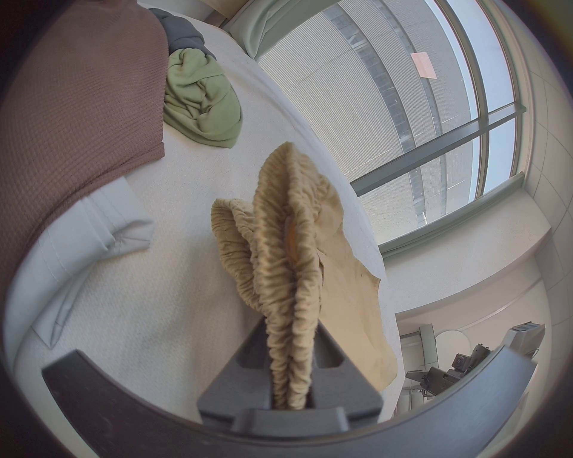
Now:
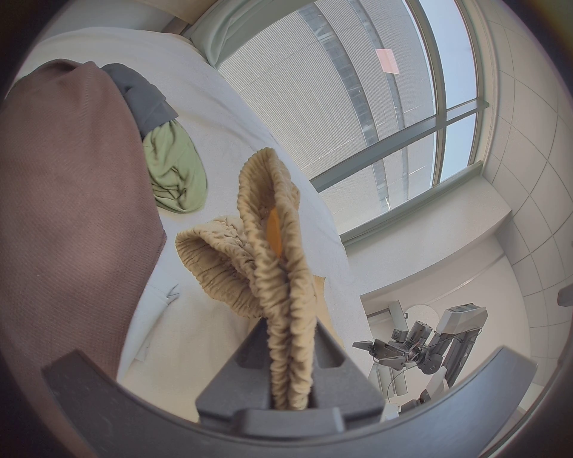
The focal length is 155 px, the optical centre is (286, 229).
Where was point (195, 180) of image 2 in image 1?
[226, 101]
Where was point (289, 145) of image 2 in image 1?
[326, 147]
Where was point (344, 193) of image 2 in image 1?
[382, 201]
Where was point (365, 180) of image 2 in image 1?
[402, 191]
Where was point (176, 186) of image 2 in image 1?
[199, 104]
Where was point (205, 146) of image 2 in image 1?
[242, 103]
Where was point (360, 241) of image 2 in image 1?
[396, 255]
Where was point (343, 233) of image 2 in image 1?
[379, 244]
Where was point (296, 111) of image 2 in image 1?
[334, 111]
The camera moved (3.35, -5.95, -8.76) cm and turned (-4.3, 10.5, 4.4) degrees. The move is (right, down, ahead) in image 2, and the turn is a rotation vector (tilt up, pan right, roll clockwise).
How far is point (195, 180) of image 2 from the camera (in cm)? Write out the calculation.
In image 1: (226, 101)
Lens distortion: too large to triangulate
Depth by eye ≈ 18.4 cm
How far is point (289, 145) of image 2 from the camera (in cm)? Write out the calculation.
In image 1: (326, 147)
Lens distortion: too large to triangulate
Depth by eye ≈ 123.3 cm
